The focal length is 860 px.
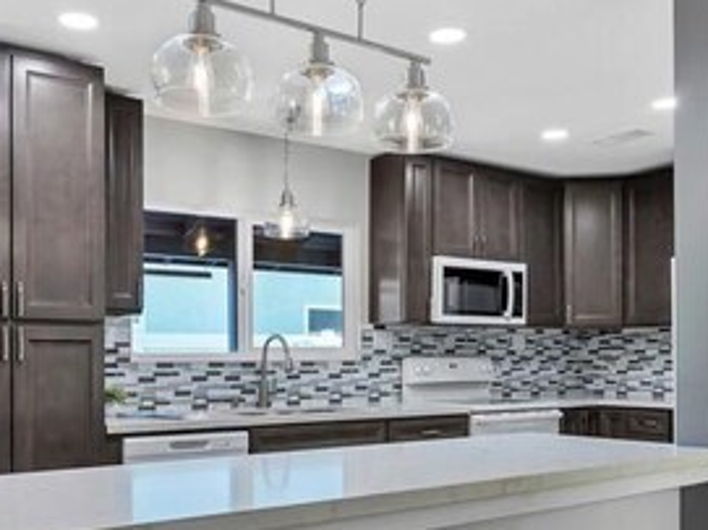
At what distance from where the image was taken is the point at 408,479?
1.94 metres

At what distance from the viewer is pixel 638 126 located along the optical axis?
4.74 m

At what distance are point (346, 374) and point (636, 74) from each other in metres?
2.28

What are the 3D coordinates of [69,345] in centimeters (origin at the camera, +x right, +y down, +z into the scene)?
(-115, 33, 343)

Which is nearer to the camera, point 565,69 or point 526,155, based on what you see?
point 565,69

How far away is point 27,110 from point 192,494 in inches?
86.9

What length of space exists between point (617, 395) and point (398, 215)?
2.25 metres

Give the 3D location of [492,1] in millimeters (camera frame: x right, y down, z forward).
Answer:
(478, -899, 3103)

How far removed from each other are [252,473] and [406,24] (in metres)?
1.93

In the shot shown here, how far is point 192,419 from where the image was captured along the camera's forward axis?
396 centimetres

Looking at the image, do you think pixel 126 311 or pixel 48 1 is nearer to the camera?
pixel 48 1

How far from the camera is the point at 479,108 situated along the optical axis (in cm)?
439

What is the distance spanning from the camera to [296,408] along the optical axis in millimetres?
4735

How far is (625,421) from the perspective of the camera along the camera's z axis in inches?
214

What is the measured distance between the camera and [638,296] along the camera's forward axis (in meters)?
5.66

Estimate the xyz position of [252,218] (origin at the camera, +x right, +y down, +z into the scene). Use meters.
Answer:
(-0.56, -0.24, 4.72)

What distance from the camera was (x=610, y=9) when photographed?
3185 mm

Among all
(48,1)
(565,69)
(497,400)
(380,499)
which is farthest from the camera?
(497,400)

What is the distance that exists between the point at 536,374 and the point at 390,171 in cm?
193

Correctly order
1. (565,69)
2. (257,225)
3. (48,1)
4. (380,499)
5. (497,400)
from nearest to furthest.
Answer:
(380,499) < (48,1) < (565,69) < (257,225) < (497,400)

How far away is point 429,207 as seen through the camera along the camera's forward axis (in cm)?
517

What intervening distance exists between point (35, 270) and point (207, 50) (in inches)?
67.9

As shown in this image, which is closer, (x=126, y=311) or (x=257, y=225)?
(x=126, y=311)
